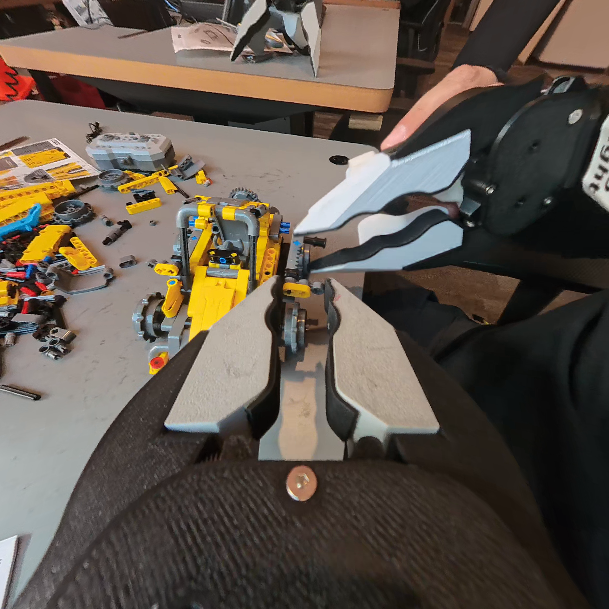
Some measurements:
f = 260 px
> What's the depth to the grey table located at (82, 428)?
About 17.2cm.
> the short yellow beam located at (296, 289) or the booklet located at (42, 161) nearer to camera
The short yellow beam is closer to the camera.
> If you measured from the camera, would the grey wheel located at (292, 326) or the grey box located at (128, 153) be closer?
Pretty sure it's the grey wheel.
> Can you tell how far the spot at pixel (58, 153) is from the camera?
Approximately 40.1cm.
